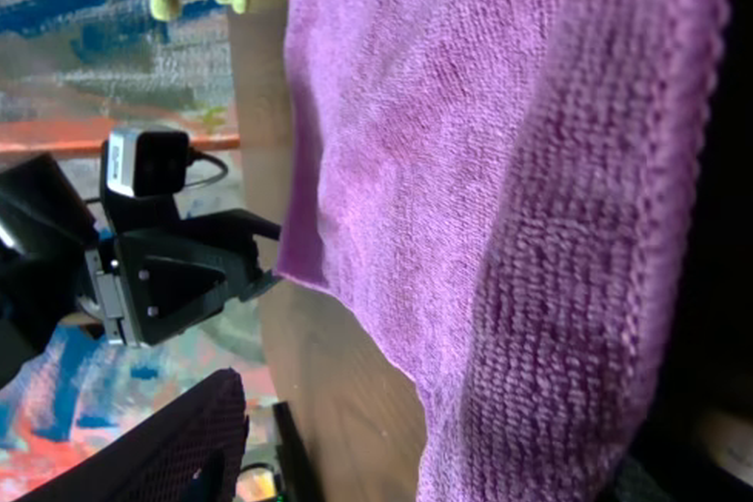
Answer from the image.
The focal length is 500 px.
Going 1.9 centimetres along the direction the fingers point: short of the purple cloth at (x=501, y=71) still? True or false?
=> true
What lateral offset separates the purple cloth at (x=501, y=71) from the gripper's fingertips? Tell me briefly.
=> 2.3 centimetres right, more or less.
